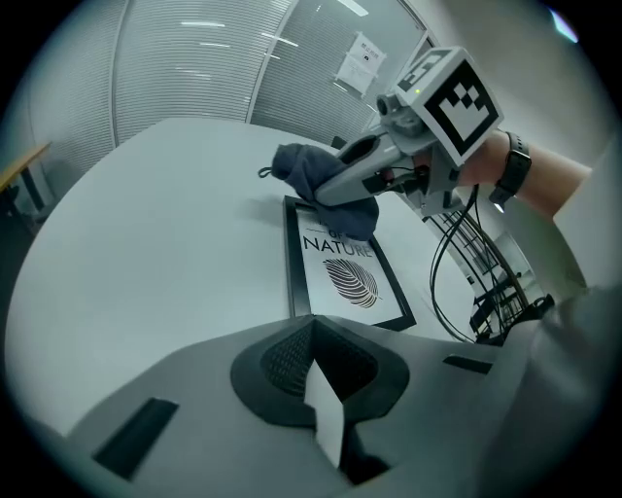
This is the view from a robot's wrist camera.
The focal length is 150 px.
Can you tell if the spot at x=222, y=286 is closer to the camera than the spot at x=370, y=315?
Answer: yes
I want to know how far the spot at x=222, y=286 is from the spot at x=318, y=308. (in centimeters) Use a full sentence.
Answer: The vector from the spot at x=222, y=286 to the spot at x=318, y=308 has a length of 8.2 centimetres.
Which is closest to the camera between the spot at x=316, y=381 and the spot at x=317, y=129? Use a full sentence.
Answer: Out of the spot at x=316, y=381 and the spot at x=317, y=129, closest to the camera is the spot at x=316, y=381.
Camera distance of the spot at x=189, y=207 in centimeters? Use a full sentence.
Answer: The spot at x=189, y=207 sits 13.5 centimetres from the camera.
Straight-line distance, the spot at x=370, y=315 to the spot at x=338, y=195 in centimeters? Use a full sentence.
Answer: The distance of the spot at x=370, y=315 from the spot at x=338, y=195 is about 12.9 centimetres.
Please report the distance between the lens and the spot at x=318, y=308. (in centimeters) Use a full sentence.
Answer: The spot at x=318, y=308 is at a depth of 12.3 centimetres.
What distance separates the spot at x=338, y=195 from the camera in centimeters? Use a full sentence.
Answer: The scene depth at the spot at x=338, y=195 is 14.4 centimetres.
